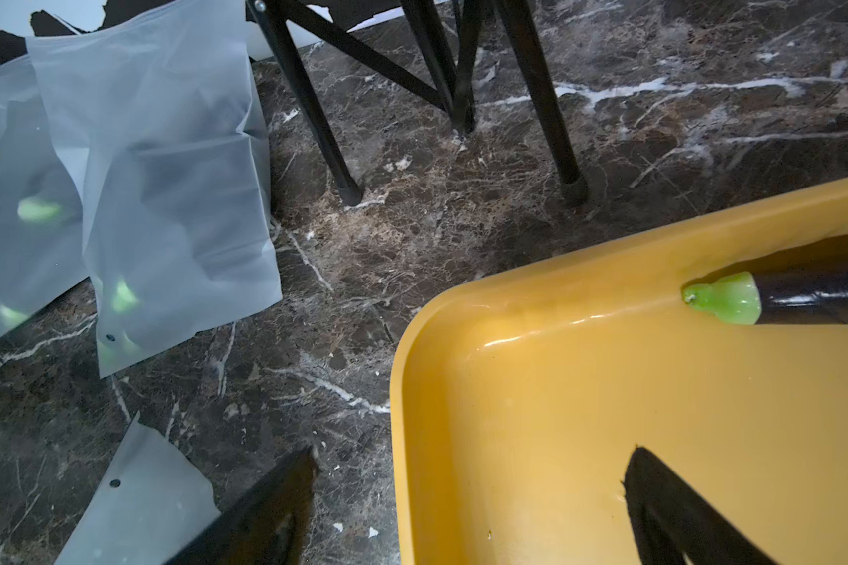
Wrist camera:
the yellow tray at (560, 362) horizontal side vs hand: right
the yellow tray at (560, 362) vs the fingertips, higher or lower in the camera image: higher
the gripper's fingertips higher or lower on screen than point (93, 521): higher
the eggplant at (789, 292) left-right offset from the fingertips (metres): right by 0.175
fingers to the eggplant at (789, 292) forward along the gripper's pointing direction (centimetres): 9.7
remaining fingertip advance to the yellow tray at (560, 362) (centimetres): 11.9
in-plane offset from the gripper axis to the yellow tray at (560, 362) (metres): right by 0.065, down by 0.065
